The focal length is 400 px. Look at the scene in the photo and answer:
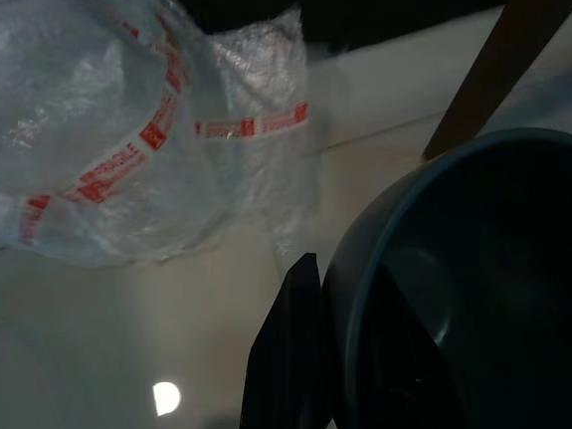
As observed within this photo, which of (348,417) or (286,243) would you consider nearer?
(348,417)

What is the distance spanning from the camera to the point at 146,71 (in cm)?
55.1

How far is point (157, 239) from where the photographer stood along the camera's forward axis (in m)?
0.66

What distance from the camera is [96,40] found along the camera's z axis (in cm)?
50.3

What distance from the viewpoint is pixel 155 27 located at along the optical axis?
64.8cm

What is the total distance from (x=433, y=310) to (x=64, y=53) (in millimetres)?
507

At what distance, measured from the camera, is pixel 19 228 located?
70.9cm

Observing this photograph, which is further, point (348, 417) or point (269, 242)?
point (269, 242)

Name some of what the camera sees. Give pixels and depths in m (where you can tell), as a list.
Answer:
- dark teal round bowl (467, 299): 0.153 m
- pale tiled floor (98, 358)

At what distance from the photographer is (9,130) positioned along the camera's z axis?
0.50 meters

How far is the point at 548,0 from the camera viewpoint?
14.63 inches

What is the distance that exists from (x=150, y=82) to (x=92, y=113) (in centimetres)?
9.0

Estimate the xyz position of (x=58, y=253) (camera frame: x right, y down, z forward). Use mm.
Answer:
(-390, 67, 699)

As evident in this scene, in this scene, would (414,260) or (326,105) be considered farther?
(326,105)

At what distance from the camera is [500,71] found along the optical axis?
0.47 metres

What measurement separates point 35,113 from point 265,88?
14.05 inches

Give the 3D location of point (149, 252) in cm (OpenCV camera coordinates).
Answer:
(-22.5, 6.2, 67.3)

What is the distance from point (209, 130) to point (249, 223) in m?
0.18
